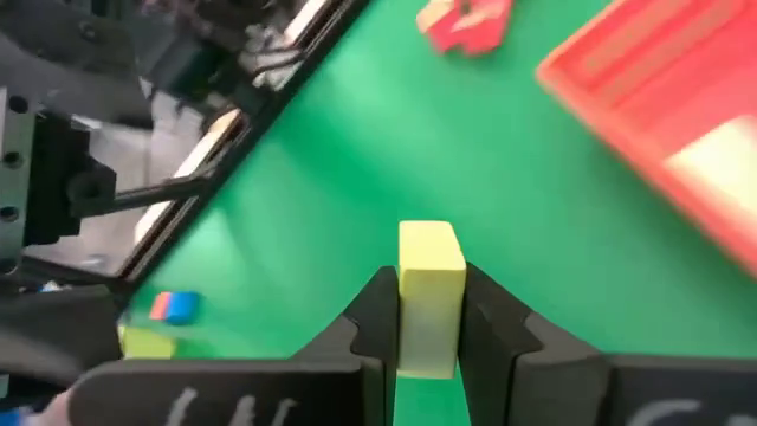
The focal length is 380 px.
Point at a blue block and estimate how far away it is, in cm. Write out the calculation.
Pixel: (185, 299)
Opposite edges: (178, 324), (186, 292)
Size in pixels = √((186 - 178)² + (324 - 292)²) = 33 px
Actual size ≈ 3.6 cm
Depth = focal length · actual size / size in pixels = 380 · 3.6 / 33 = 41.5 cm
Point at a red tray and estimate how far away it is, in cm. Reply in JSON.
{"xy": [651, 72], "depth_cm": 20.4}
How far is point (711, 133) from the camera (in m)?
0.183
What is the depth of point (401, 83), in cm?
35.4
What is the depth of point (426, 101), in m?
0.323
